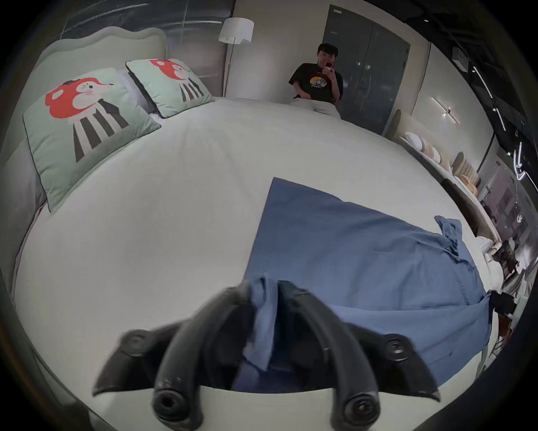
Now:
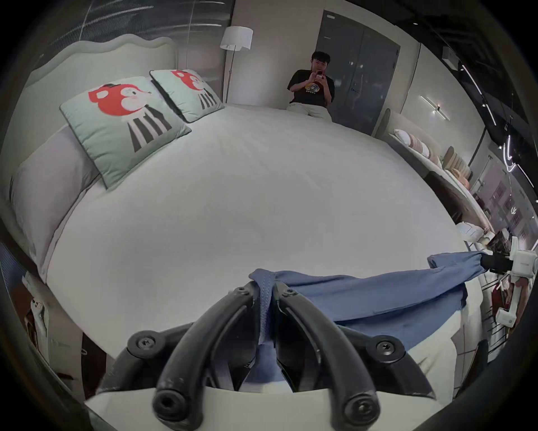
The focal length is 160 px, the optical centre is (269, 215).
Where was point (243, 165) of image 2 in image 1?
[200, 176]
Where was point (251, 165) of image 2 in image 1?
[213, 176]
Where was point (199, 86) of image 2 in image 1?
[182, 75]
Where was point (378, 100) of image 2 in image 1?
[388, 102]
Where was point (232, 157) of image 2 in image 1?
[190, 162]
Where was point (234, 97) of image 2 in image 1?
[233, 92]
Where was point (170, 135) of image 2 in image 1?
[125, 135]
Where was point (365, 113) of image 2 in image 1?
[375, 114]
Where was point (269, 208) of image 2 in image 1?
[221, 281]
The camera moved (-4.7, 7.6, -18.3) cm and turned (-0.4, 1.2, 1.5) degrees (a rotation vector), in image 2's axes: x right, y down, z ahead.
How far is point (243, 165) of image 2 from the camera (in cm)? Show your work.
Same point in image 1: (200, 176)
Lens distortion: too large to triangulate
Estimated depth ≈ 41.9 cm
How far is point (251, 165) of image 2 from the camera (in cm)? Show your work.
Same point in image 1: (213, 176)
Lens distortion: small
Corrected for the turn = (213, 176) rotated by (0.4, -1.2, -1.5) degrees = (208, 176)
Disparity in x = 208 - 251 = -43 px
Pixels from centre = 208 - 269 = -61 px
Depth = (focal length · move right - pixels from centre · move ahead) / disparity = (160 · (-4.7) - (-61) · (-18.3)) / (-43) = (-752 - 1116.3) / (-43) = -1868.3 / (-43) = 43.4 cm
